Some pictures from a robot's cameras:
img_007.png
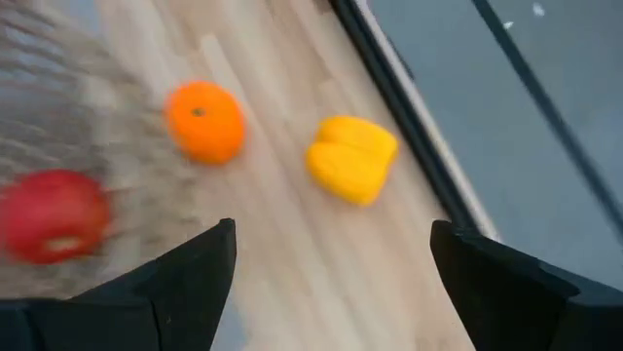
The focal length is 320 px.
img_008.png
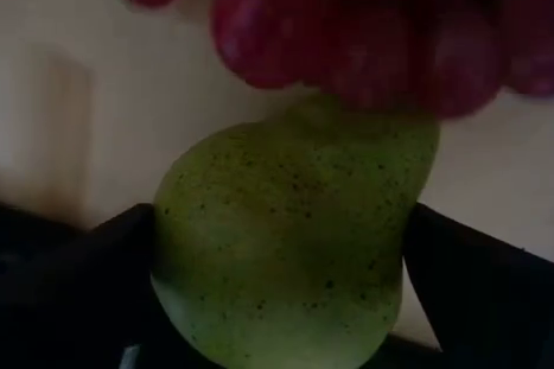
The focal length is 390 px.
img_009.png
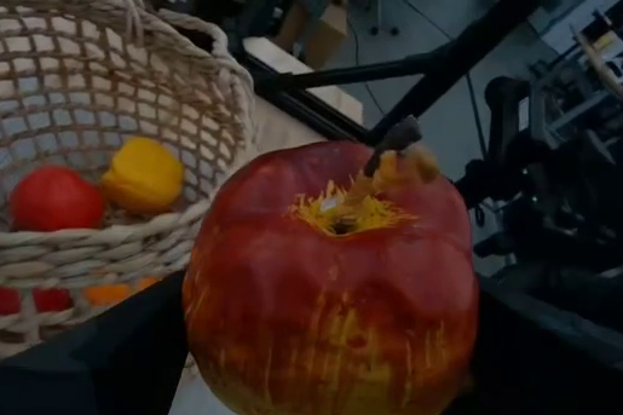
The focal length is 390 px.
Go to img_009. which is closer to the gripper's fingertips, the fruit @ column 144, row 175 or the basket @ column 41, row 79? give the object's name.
the fruit
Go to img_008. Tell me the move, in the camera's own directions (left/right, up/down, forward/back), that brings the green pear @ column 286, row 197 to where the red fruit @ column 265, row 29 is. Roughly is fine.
left 1 centimetre, up 3 centimetres, back 2 centimetres
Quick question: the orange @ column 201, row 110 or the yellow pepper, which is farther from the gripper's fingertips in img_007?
the orange
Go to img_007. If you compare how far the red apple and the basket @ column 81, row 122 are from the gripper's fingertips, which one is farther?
the basket
